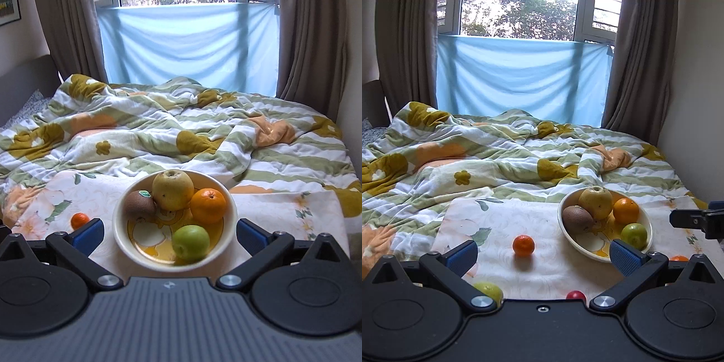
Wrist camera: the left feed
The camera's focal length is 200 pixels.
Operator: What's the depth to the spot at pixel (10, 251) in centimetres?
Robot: 6.4
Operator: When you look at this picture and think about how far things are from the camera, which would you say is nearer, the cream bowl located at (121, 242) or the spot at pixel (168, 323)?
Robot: spot at pixel (168, 323)
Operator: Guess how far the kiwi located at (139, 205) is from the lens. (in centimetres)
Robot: 32.4
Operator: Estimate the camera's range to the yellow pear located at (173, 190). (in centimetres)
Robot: 32.8
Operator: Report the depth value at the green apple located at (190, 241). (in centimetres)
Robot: 27.0
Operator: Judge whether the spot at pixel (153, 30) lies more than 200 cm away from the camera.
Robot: nope
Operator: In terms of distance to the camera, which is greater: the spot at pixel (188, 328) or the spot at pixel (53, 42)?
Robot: spot at pixel (53, 42)
